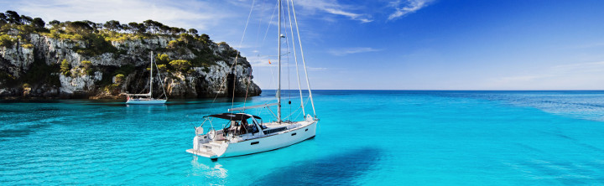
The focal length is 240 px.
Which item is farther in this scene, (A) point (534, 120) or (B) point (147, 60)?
(B) point (147, 60)

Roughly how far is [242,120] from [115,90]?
2781 inches

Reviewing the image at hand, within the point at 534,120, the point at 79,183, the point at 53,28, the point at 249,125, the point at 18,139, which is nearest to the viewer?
the point at 79,183

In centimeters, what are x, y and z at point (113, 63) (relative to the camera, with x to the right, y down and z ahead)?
(-5513, -872, 7038)

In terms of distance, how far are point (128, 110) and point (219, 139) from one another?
34.9 metres

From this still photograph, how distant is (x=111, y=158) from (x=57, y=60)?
79348mm

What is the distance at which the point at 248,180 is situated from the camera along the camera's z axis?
35.9 ft

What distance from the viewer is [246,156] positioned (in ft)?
46.0

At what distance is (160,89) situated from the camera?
69.4 m

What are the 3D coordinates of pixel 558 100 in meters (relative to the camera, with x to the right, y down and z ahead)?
(79.68, 2.48, 74.75)

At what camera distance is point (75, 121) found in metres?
26.7

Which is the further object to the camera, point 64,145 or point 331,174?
point 64,145

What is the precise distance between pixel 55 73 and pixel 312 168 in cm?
8552

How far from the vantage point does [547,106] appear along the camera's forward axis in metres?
52.5

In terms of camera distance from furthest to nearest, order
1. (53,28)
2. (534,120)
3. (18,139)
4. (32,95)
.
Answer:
(53,28) → (32,95) → (534,120) → (18,139)

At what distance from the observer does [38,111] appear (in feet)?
117

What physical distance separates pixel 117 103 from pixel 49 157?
4583 centimetres

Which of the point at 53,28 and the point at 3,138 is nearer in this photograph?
the point at 3,138

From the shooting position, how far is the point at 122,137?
19078mm

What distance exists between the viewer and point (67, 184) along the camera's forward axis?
10.1 m

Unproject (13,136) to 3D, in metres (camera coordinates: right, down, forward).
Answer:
(-22.60, 3.44, 18.80)

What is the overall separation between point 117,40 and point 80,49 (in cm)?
971

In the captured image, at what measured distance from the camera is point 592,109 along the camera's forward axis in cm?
4547
